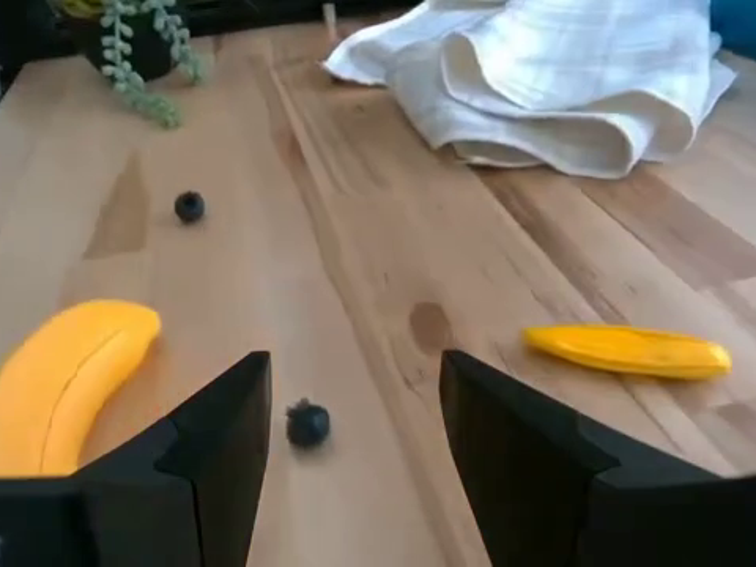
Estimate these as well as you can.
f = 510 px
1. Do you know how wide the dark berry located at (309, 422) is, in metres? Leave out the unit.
0.014
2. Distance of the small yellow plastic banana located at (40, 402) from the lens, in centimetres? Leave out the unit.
15.3
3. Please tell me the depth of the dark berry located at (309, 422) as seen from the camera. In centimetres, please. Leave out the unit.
16.3
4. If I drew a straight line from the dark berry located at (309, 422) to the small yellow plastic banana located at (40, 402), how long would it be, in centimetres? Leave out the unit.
8.3
